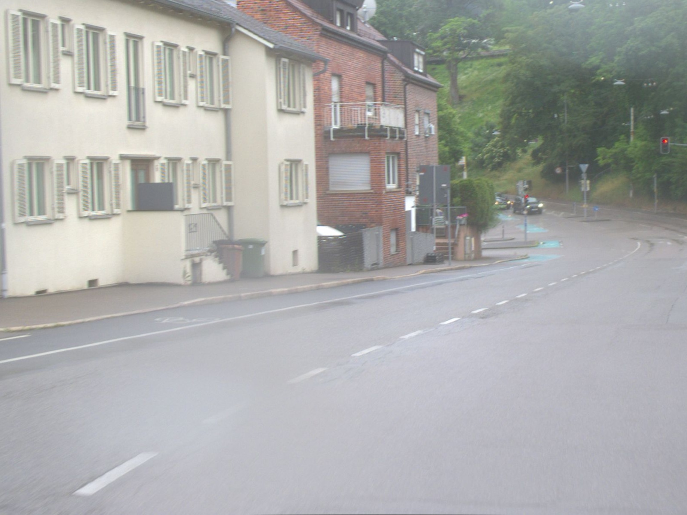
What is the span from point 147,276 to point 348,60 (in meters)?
21.2

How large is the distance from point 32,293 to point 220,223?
11451mm

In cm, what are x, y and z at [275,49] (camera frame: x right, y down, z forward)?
(-185, -566, 4032)

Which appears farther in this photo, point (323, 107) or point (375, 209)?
point (375, 209)

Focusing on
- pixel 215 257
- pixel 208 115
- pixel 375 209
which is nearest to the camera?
pixel 215 257

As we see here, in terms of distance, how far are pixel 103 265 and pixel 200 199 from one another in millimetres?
6075

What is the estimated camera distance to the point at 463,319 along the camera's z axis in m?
22.8

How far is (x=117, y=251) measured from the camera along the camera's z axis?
107 feet

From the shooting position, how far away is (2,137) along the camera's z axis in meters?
27.6

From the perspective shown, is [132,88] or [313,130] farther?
[313,130]

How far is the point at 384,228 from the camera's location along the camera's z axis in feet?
162

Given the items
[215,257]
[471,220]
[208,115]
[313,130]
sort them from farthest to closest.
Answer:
1. [471,220]
2. [313,130]
3. [208,115]
4. [215,257]

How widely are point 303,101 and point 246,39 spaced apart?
10.4ft

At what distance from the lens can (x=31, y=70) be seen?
28643 millimetres

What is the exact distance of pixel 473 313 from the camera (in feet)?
78.0

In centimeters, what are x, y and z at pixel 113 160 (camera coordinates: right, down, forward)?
(-512, -215, 3281)

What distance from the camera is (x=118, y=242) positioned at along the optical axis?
107ft

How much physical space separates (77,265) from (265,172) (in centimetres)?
1090

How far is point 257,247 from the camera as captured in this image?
131 ft

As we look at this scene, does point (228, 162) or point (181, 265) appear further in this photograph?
point (228, 162)

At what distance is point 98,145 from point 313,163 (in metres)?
12.7

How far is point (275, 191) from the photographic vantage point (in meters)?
40.6

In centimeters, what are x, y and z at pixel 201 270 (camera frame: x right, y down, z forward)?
(-325, 29, 3369)
